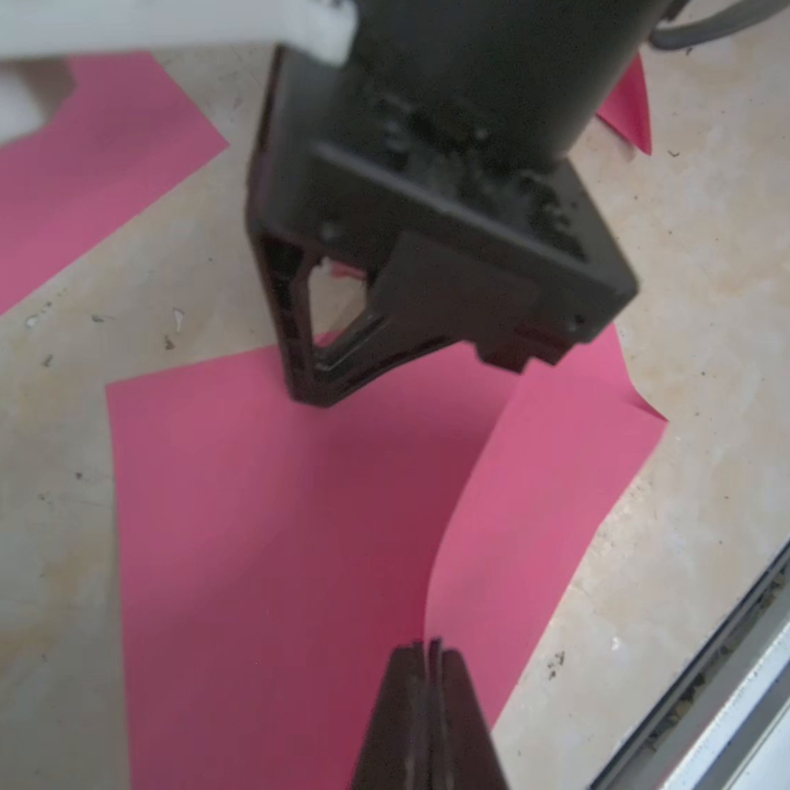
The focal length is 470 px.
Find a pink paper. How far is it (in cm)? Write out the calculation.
Location: (286, 508)
Edges: (121, 579), (583, 552)
Size in pixels = sqrt((583 - 121)**2 + (579 - 552)**2) = 463 px
Physical size ~ 15.3 cm
Distance = focal length * physical size / size in pixels = 470 * 15.3 / 463 = 15.5 cm
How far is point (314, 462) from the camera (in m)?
0.16
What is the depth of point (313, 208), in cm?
6.1
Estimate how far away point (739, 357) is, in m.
0.19
